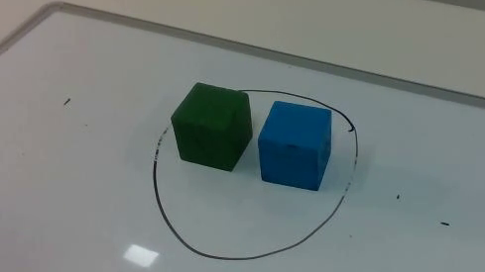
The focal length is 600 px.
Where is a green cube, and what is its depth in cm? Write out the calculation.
Pixel: (210, 125)
Edge pixels: (203, 164), (220, 87)
Span in the image = √((220 - 203)² + (164 - 87)²) = 79 px
Physical span ≈ 6.7 cm
Depth = focal length · physical span / span in the image = 600 · 6.7 / 79 = 50.9 cm
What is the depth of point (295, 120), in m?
0.484
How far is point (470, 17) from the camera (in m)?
0.693
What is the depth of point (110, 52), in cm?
62.8
